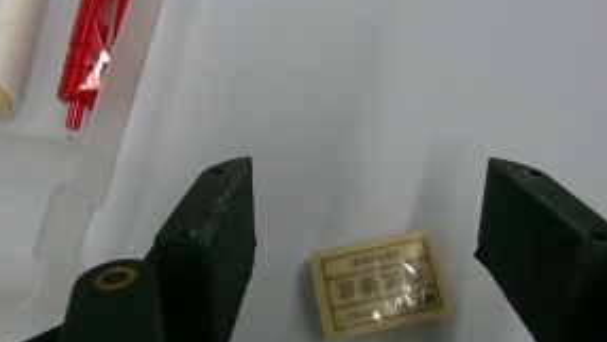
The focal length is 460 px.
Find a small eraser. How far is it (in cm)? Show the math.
Pixel: (380, 289)
Opposite edges: (316, 298), (439, 273)
Size in the image = √((439 - 316)² + (298 - 273)²) = 126 px
Real size ≈ 3.3 cm
Distance = focal length × real size / size in the image = 460 × 3.3 / 126 = 12.0 cm
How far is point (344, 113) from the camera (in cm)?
14.6
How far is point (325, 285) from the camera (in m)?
0.122
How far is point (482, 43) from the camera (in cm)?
15.4
